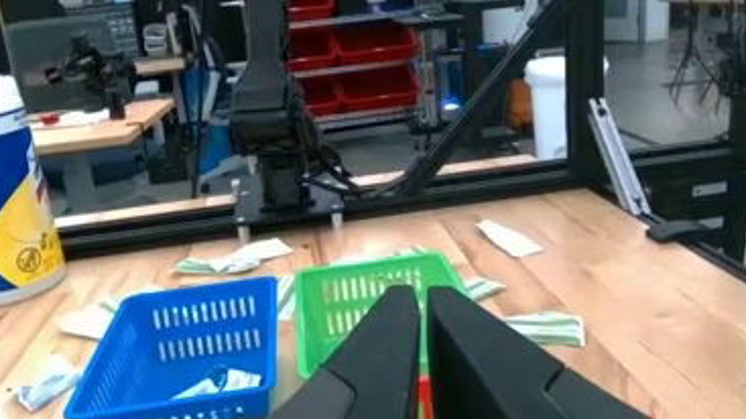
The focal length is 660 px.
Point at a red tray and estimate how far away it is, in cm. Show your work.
Position in the image: (385, 43)
Endpoints: (339, 47), (416, 40)
Span in the image = sqrt((416 - 339)^2 + (47 - 40)^2) = 77 px
Real span: about 44.1 cm
Depth = focal length * real span / span in the image = 660 * 44.1 / 77 = 378.0 cm
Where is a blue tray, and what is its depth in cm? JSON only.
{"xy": [185, 332], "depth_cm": 48.4}
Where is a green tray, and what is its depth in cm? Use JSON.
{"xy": [340, 289], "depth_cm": 49.6}
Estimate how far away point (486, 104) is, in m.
0.784
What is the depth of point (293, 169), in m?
0.749
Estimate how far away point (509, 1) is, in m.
3.573
